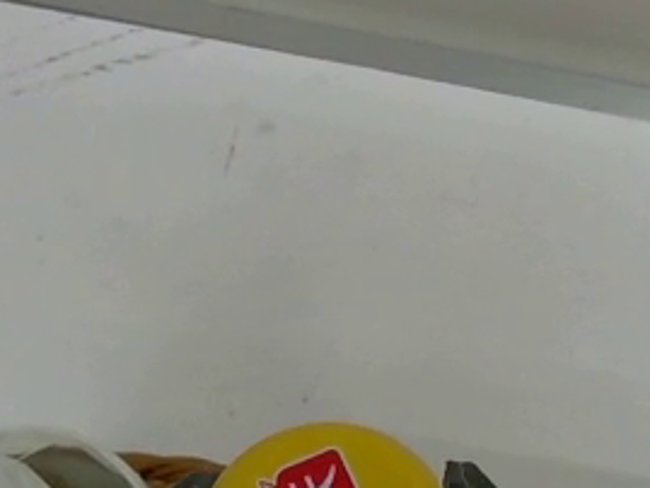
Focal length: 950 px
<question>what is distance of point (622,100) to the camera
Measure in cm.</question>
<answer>45.4 cm</answer>
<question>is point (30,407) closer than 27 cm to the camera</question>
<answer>no</answer>
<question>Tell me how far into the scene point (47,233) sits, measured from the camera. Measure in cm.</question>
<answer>46.5 cm</answer>
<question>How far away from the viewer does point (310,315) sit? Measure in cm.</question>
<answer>41.6 cm</answer>
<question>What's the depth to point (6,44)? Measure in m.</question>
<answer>0.539 m</answer>
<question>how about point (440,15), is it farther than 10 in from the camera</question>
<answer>yes</answer>
